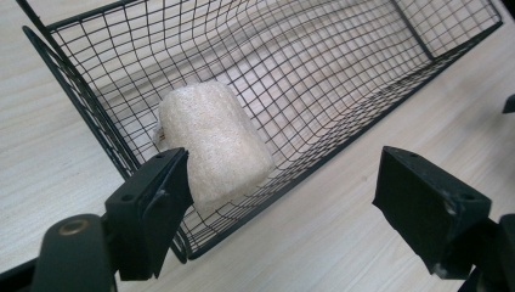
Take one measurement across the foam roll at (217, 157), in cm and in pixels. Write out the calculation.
Physical span ≈ 8.0 cm
Edges: (176, 90), (242, 196)
Span in the image = √((242 - 176)² + (196 - 90)²) = 125 px
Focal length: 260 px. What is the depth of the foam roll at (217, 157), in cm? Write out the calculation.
Depth = focal length × physical span / span in the image = 260 × 8.0 / 125 = 16.6 cm
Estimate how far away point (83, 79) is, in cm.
19.9
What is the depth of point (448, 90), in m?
0.331
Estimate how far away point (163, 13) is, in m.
0.221
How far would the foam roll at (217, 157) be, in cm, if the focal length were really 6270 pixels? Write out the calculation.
Depth = focal length × physical span / span in the image = 6270 × 8.0 / 125 = 401.3 cm
